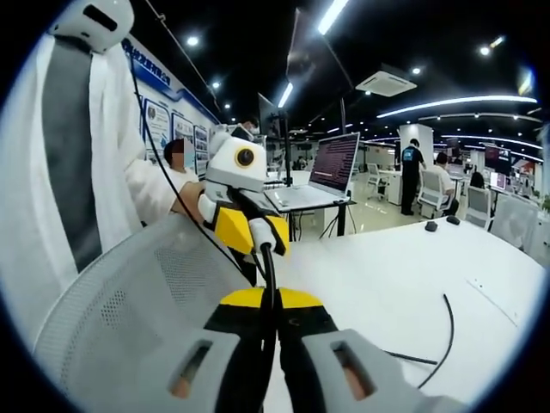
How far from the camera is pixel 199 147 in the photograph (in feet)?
11.18

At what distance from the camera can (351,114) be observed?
480.8 cm

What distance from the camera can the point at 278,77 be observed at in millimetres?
3003

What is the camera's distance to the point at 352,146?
1.929ft

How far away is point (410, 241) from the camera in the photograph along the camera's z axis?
1.814ft

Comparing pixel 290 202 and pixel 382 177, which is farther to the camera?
pixel 382 177

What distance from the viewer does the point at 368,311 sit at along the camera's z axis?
0.29m

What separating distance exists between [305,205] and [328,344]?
1.790 feet

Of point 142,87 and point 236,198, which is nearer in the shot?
point 236,198

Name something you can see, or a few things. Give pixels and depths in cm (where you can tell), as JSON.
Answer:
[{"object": "cable", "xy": [269, 287]}, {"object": "gland", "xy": [259, 234], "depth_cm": 14.1}]

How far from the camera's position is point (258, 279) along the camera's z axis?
1.450 feet

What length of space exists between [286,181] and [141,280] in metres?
1.46

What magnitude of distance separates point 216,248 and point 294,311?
0.936ft

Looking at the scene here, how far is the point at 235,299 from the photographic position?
0.09m

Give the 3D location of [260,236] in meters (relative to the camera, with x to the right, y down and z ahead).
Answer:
(-0.011, 0.023, 0.140)

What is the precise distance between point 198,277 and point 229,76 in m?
3.85

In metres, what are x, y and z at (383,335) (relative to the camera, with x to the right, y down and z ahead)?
(0.202, 0.236, 0.226)

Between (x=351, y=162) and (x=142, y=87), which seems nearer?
(x=351, y=162)
